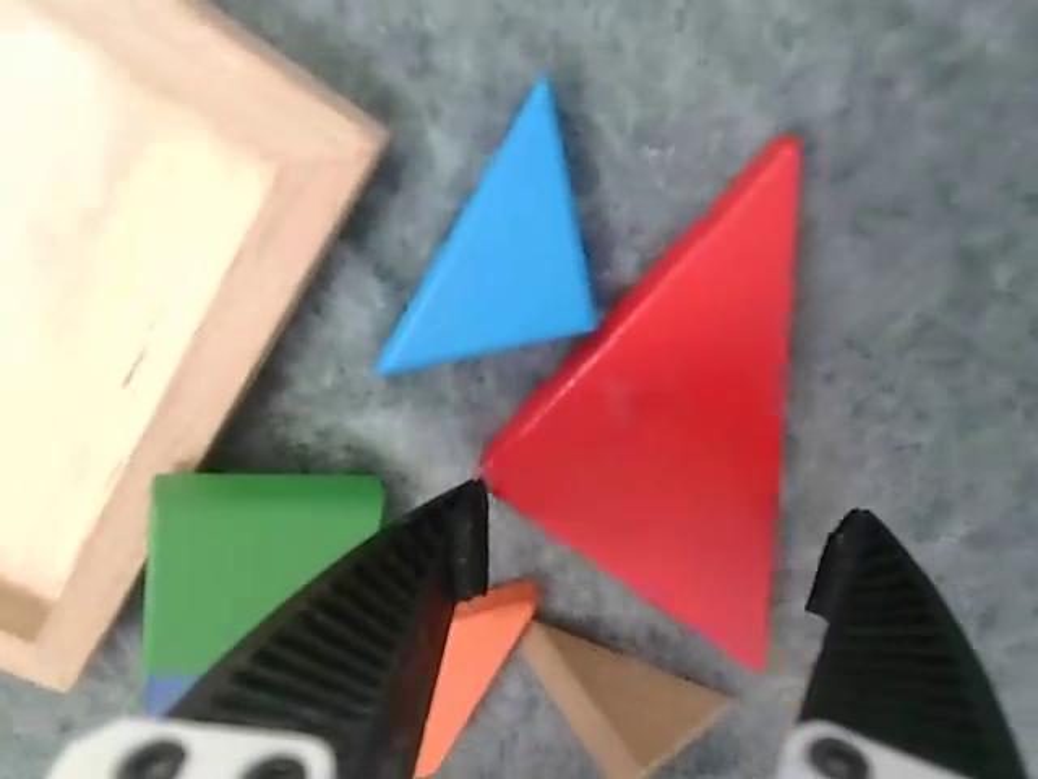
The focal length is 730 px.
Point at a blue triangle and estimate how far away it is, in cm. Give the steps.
Position in the image: (493, 262)
Edge pixels: (456, 223), (593, 300)
Size in the image = sqrt((593 - 456)**2 + (300 - 223)**2) = 157 px
True size ~ 2.2 cm
Distance from the camera = focal length * true size / size in the image = 730 * 2.2 / 157 = 10.2 cm
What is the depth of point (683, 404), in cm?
11.1
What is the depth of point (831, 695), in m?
0.081
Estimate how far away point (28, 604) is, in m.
0.130
